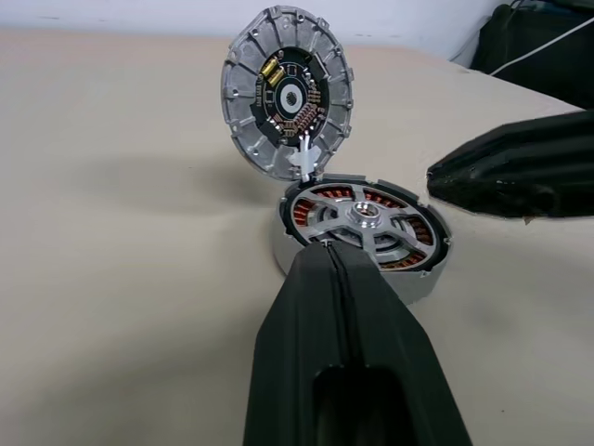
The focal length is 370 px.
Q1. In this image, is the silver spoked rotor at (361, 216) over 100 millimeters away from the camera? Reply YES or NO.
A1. YES

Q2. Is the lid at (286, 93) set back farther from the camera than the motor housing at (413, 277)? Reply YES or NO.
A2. YES

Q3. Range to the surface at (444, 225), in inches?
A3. Approximately 7.6 inches

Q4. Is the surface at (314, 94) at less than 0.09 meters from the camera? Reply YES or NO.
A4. NO

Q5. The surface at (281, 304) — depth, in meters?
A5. Approximately 0.074 meters

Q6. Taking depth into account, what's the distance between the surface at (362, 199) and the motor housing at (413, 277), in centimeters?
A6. Approximately 5.8 centimeters

